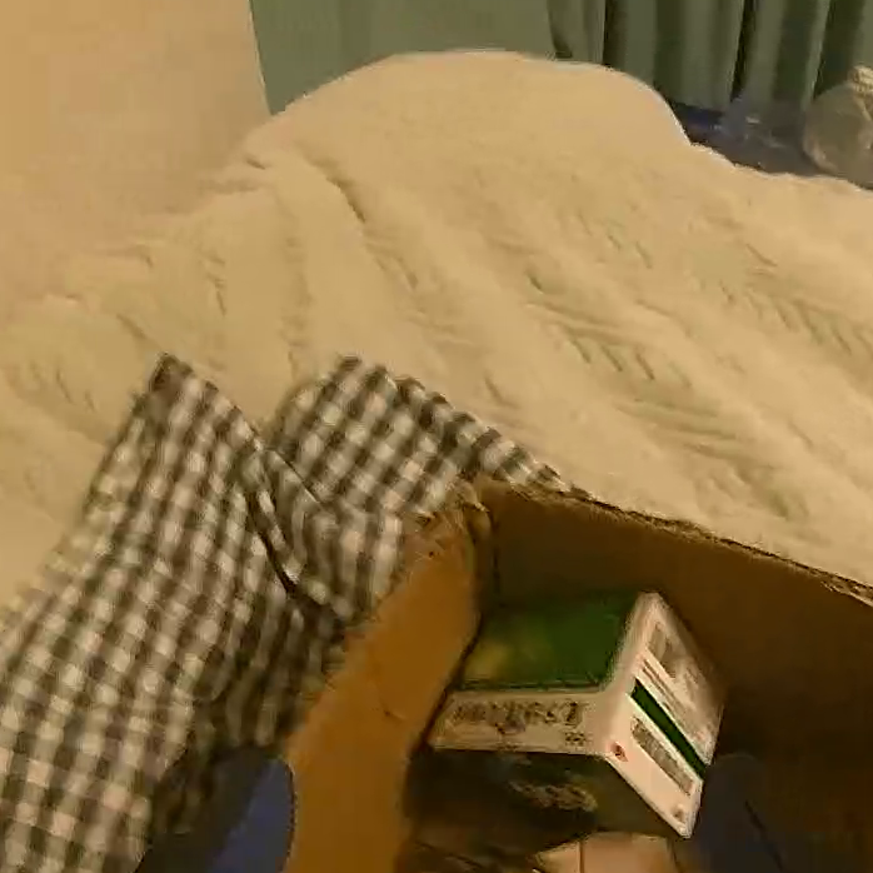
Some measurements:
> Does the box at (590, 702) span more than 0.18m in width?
No.
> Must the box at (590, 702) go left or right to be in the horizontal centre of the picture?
Left.
